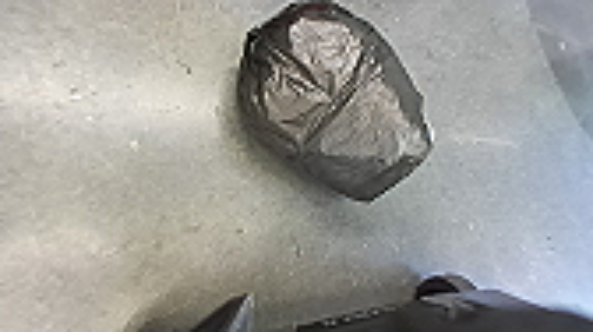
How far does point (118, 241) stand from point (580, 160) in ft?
5.060

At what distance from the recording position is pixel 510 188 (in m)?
0.999

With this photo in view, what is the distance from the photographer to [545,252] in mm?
1023

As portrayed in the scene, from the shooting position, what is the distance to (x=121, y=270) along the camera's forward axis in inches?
20.55

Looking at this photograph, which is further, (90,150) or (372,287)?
(372,287)

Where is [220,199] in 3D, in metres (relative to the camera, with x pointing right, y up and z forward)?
(-0.144, -0.063, 0.608)

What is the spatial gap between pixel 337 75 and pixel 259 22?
1.007 feet

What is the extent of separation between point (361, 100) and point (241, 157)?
0.865ft

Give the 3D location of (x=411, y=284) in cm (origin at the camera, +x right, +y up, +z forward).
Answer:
(27.2, -28.0, 75.9)

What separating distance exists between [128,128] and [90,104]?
0.236 feet

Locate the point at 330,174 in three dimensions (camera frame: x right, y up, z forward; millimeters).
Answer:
(59, -15, 564)

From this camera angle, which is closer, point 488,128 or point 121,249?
point 121,249

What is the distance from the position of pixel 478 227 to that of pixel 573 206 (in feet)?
1.738

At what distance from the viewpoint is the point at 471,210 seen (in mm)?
907

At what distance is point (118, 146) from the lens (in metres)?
0.555

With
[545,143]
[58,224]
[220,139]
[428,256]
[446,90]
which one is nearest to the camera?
[58,224]

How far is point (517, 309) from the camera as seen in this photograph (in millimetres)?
379

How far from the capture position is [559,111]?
3.958ft

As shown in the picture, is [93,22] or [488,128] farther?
[488,128]

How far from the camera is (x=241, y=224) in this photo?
2.017 feet

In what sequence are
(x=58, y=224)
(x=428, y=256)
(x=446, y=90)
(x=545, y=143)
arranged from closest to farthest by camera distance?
(x=58, y=224), (x=428, y=256), (x=446, y=90), (x=545, y=143)

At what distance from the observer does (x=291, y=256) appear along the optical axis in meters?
0.644

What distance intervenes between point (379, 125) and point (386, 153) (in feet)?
0.155
